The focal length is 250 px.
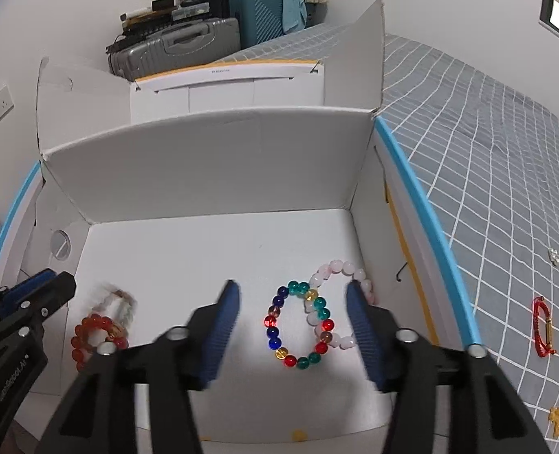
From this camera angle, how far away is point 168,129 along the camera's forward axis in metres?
0.176

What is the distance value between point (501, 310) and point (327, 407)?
0.690 feet

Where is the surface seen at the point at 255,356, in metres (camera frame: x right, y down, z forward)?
(-0.021, 0.103, 0.181)

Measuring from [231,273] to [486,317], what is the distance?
10.33 inches

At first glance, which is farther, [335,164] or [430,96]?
[430,96]

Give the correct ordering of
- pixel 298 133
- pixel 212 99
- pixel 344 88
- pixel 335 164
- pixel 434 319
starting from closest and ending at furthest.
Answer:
1. pixel 434 319
2. pixel 298 133
3. pixel 335 164
4. pixel 344 88
5. pixel 212 99

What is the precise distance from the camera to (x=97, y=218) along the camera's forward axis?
0.252 m

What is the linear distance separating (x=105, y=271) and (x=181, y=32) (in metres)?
0.758

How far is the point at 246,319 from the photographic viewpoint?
200 millimetres

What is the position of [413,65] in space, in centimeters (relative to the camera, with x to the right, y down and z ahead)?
(44.5, -55.1, 63.0)

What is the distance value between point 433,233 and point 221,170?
0.175 meters

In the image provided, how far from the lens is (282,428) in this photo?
0.146 metres

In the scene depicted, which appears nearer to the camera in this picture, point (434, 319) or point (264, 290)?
point (434, 319)

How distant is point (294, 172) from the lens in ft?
0.728

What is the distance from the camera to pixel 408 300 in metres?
0.139

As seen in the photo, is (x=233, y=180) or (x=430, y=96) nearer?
(x=233, y=180)

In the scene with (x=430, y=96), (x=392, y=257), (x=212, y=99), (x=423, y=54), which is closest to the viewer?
(x=392, y=257)

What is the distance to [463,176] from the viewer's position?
31.7 cm

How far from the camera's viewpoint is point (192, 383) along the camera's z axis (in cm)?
6.2

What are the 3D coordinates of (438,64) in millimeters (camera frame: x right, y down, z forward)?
(566, -593, 631)

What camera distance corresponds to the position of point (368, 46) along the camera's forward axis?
7.02 inches

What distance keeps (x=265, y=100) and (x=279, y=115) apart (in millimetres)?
231

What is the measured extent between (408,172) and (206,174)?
167mm
